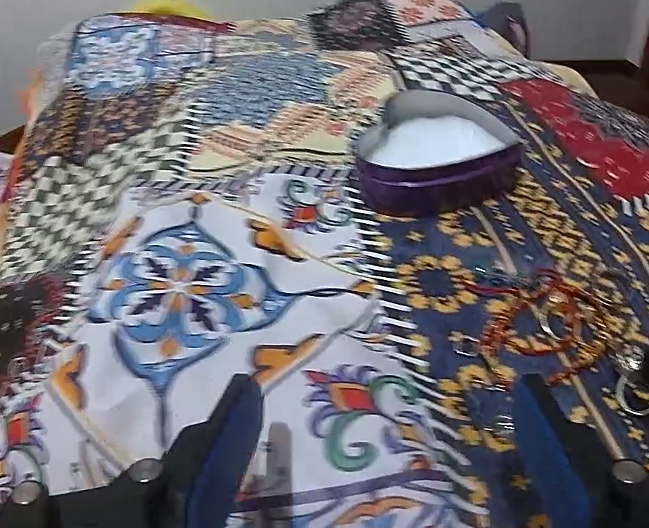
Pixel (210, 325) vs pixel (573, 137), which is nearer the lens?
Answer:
pixel (210, 325)
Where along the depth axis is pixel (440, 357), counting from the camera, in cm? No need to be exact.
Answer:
18 cm
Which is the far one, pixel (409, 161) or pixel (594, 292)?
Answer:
pixel (409, 161)
